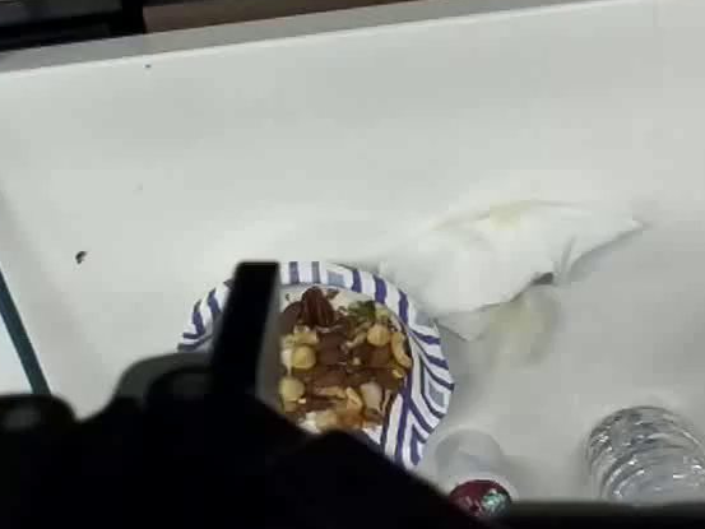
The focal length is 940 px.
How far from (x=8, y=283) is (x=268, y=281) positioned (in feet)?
1.320

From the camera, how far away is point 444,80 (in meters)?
0.447

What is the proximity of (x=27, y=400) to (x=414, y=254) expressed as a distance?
0.384 meters

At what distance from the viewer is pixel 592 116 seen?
1.491 ft

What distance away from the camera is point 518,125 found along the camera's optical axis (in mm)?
458

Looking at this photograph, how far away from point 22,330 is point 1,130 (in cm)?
10.4

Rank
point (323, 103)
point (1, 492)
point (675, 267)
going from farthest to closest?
point (675, 267), point (323, 103), point (1, 492)

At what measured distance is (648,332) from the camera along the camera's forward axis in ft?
1.690

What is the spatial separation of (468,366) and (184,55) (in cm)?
23.1

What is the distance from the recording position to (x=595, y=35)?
435 mm

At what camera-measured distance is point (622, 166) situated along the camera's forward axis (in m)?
0.467

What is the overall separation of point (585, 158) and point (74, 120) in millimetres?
256

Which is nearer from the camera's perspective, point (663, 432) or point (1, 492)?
point (1, 492)

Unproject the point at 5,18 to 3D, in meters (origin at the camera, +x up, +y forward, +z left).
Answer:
(0.131, 0.491, 0.185)

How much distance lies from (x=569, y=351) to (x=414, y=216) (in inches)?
4.76

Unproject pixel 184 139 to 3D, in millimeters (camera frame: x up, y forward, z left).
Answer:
(63, 467, 85)

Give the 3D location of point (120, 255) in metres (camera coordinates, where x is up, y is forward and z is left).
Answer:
(0.005, 0.500, 0.124)

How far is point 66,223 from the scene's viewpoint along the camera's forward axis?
49.2 cm

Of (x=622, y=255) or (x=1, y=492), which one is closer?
(x=1, y=492)

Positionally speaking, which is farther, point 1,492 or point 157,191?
point 157,191

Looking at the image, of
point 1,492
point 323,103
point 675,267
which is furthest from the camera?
point 675,267

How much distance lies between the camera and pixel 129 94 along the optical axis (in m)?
0.455

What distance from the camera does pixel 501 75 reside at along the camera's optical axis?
44.5 cm
